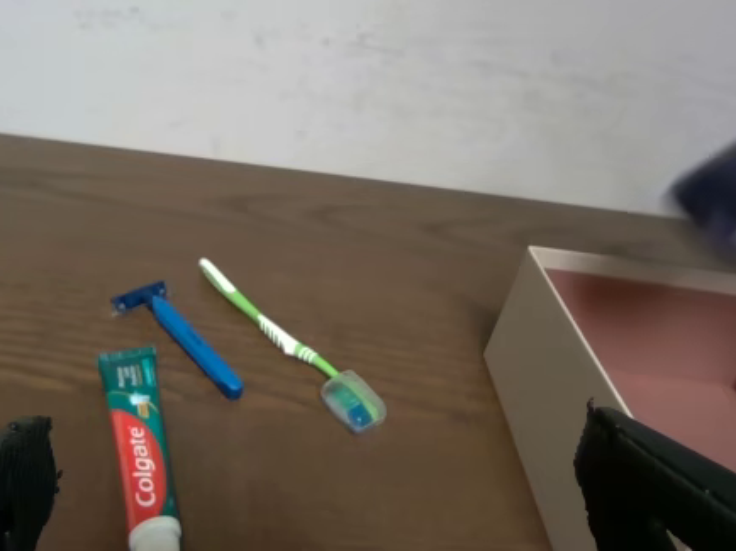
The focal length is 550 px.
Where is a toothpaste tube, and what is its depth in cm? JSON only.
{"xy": [126, 367], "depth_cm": 31.9}
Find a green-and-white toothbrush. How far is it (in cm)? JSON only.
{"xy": [353, 399], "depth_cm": 31.9}
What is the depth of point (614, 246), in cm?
57.8
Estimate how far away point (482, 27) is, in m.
0.547
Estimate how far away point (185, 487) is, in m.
0.270
